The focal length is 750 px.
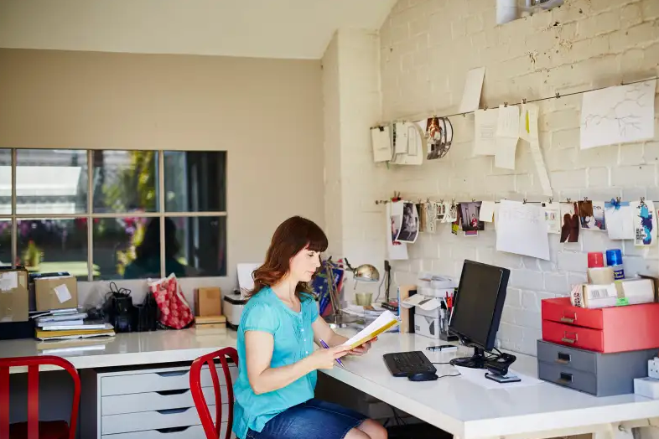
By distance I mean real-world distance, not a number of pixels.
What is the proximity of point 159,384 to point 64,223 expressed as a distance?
1233mm

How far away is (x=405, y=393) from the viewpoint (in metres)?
2.50

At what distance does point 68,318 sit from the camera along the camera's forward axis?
3.77 metres

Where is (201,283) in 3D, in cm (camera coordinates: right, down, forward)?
(-74, 37, 429)

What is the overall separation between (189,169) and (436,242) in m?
1.50

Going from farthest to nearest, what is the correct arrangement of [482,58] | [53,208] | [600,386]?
[53,208], [482,58], [600,386]

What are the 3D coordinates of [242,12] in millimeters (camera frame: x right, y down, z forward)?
(-476, -1134, 4093)

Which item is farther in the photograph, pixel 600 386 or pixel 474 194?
pixel 474 194

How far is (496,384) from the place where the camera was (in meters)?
2.57

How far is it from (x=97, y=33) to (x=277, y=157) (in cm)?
121

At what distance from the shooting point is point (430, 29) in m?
3.87

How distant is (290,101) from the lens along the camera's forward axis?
448cm

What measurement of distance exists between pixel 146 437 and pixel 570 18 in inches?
100.0

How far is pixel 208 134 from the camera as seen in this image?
4312 millimetres

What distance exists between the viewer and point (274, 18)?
4.17 meters

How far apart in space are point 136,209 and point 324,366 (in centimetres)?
202

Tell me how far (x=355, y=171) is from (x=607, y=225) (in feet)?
5.96

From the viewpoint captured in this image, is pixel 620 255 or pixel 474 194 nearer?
pixel 620 255

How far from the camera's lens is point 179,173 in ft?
14.1

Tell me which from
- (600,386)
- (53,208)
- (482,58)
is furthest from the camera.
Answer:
(53,208)

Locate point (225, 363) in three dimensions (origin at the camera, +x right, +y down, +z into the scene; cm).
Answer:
(-41, 57, 297)

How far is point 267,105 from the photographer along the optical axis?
14.5ft

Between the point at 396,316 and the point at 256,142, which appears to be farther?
the point at 256,142
